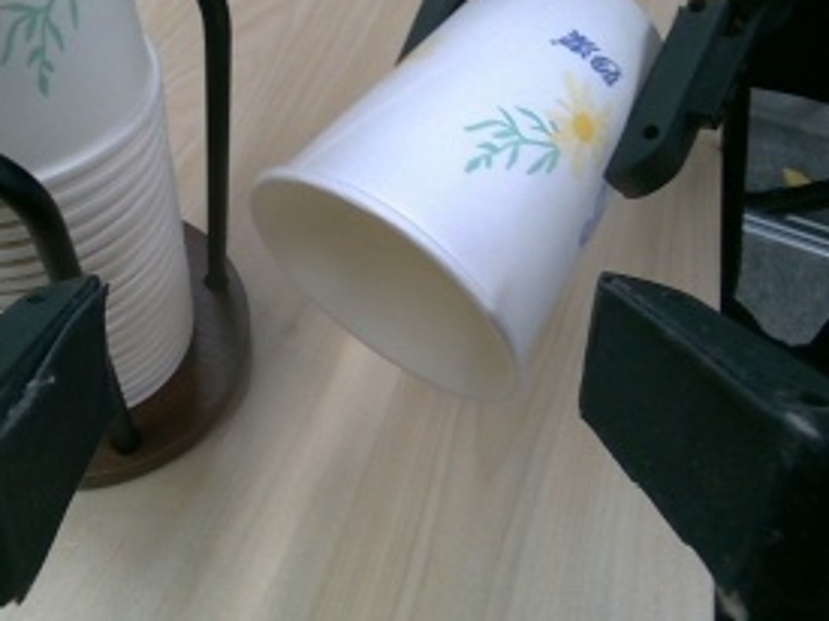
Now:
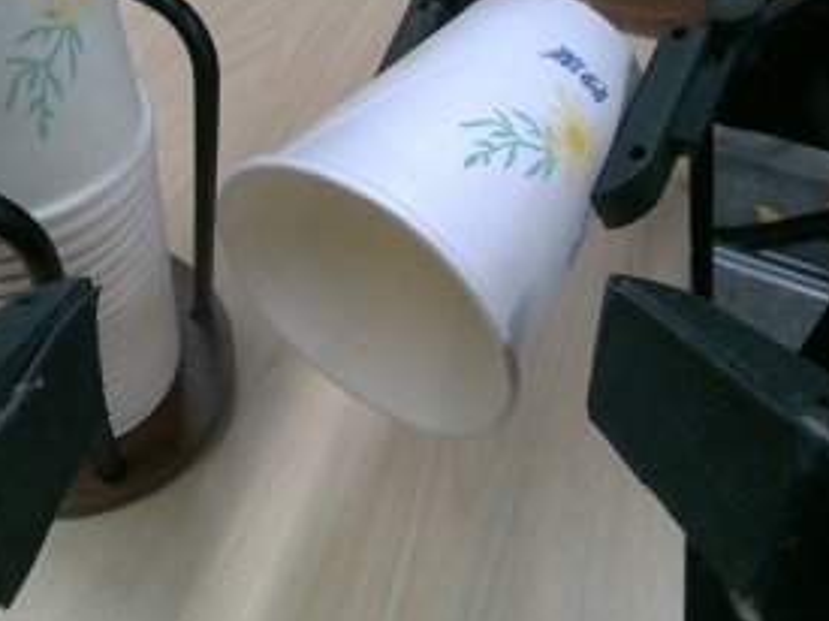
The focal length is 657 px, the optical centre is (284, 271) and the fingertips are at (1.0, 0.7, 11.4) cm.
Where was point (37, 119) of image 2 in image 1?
[37, 71]
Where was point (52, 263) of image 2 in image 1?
[58, 227]
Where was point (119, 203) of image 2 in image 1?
[127, 163]
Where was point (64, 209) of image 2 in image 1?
[70, 169]
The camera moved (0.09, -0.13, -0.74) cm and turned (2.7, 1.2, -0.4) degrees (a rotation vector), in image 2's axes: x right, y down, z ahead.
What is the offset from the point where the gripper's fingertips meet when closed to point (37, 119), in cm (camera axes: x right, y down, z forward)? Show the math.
In image 1: (37, 71)
Lens distortion: small
Corrected for the turn = (37, 71) rotated by (-2.7, -1.2, 0.4) degrees = (26, 101)
Disparity in y = 101 - 119 = -18 px
Pixels from centre = 101 - 271 = -170 px
Depth = (focal length · move down - pixels from centre · move ahead) / disparity = (657 · (-0.13) - (-170) · (-0.74)) / (-18) = (-85.41 - 125.8) / (-18) = -211.21 / (-18) = 11.7 cm
Right of the camera = (x - centre x) · depth / focal length = (37 - 284) · 11.7 / 657 = -4.4 cm
Down from the camera = (y - centre y) · depth / focal length = (119 - 271) · 11.7 / 657 = -2.7 cm
Offset = (right, down, depth) - fingertips = (-4.4, -2.7, 11.7) - (1.0, 0.7, 11.4) = (-5.4, -3.4, 0.3) cm
If I closed now, would that point be between the fingertips? no
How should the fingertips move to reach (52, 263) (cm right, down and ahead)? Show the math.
In image 1: (58, 227)
Lens distortion: small
Corrected for the turn = (58, 227) rotated by (-2.7, -1.2, 0.4) degrees = (43, 256)
Disparity in x = 43 - 52 = -9 px, too small to triangulate
Depth by eye ≈ 12.2 cm
Right of the camera = (x - centre x) · depth / focal length = (52 - 284) · 12.2 / 657 = -4.3 cm
Down from the camera = (y - centre y) · depth / focal length = (263 - 271) · 12.2 / 657 = -0.1 cm
Offset = (right, down, depth) - fingertips = (-4.3, -0.1, 12.2) - (1.0, 0.7, 11.4) = (-5.3, -0.8, 0.8) cm
If I closed now, would that point be between the fingertips? no
